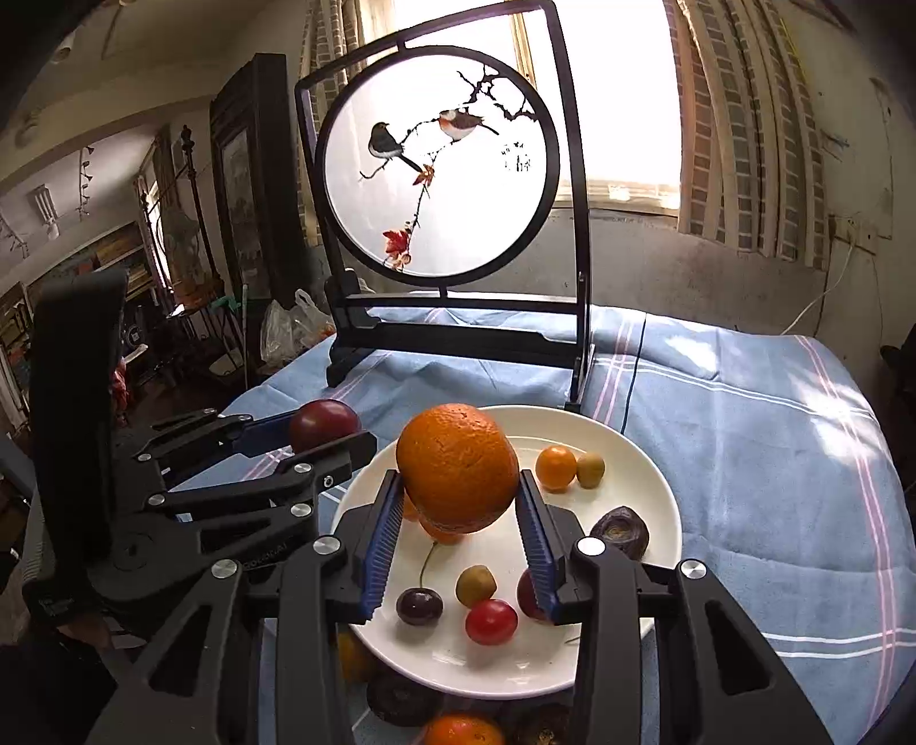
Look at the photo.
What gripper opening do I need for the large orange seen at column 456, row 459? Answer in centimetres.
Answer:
3.5cm
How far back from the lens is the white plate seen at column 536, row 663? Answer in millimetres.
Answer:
160mm
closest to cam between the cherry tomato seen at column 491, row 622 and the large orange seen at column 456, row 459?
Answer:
the large orange
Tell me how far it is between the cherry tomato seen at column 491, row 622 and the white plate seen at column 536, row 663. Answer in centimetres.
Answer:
4.1cm
